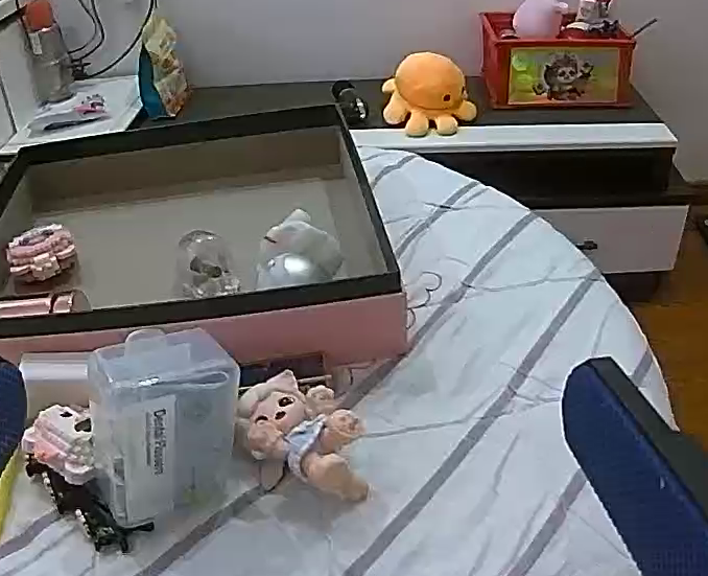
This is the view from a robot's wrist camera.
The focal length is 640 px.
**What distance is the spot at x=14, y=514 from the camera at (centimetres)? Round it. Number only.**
28

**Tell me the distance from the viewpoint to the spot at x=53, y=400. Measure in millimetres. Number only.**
324

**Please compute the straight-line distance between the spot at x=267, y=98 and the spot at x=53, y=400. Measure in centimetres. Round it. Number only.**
123

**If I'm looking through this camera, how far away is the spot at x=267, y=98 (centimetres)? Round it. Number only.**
144

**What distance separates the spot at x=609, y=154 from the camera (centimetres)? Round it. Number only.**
121

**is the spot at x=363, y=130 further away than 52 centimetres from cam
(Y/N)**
Y

